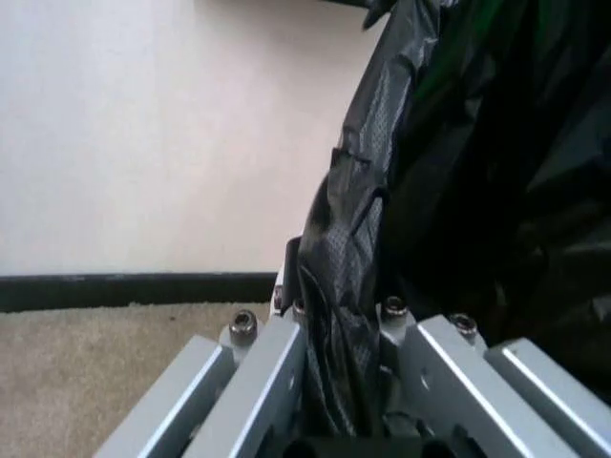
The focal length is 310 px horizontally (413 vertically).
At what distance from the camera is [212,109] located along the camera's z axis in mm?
467

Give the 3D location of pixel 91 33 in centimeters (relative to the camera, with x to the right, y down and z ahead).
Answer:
(-27.8, -19.4, 40.2)

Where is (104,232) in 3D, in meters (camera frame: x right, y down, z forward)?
(-0.330, 0.001, 0.510)

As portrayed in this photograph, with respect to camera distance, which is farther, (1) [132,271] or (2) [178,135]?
(1) [132,271]

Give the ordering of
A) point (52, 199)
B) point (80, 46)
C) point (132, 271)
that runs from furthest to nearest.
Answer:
1. point (132, 271)
2. point (52, 199)
3. point (80, 46)

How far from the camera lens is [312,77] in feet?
1.544

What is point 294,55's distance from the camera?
0.455 metres

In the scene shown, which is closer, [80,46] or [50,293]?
[80,46]

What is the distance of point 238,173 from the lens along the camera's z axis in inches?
20.18

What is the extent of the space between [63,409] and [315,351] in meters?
0.497

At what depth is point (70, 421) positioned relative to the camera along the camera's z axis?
0.414m

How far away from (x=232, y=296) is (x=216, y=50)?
33.1 cm

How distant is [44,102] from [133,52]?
0.441 feet

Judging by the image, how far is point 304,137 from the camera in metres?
0.508

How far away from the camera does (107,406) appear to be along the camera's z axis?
43.4 cm

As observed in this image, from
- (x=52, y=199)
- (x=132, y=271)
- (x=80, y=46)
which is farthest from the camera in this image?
(x=132, y=271)

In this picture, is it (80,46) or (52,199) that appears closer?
(80,46)

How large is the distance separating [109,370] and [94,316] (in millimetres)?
105

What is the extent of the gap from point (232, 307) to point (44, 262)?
0.315 meters

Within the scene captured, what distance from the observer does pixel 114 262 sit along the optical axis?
0.534 meters

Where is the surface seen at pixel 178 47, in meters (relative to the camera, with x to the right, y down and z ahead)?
(-0.174, -0.191, 0.426)

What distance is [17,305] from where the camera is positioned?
519mm

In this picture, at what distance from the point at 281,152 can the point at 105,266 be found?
340 millimetres
